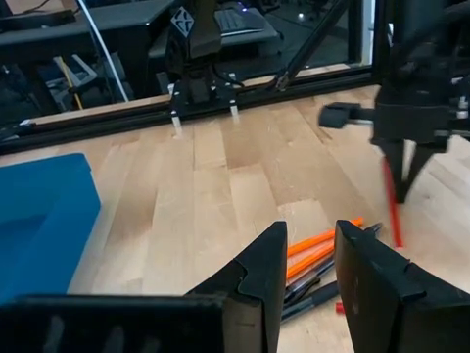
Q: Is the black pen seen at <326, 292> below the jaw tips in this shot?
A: Yep
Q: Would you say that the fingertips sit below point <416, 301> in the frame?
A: Nope
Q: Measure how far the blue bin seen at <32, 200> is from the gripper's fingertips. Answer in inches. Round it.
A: 16in
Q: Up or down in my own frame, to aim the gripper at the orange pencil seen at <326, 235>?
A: Down
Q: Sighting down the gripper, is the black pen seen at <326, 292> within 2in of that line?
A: Nope
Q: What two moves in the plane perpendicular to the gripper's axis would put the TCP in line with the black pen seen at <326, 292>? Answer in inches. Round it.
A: 1in to the right and 4in down
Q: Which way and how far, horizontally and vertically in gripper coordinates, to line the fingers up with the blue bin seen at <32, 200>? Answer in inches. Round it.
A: 12in to the left and 4in down
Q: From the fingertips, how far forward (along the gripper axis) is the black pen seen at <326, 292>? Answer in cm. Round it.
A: 11cm
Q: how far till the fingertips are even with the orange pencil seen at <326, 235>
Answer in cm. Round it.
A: 17cm
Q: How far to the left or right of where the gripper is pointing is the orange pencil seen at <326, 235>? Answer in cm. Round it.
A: 3cm to the right
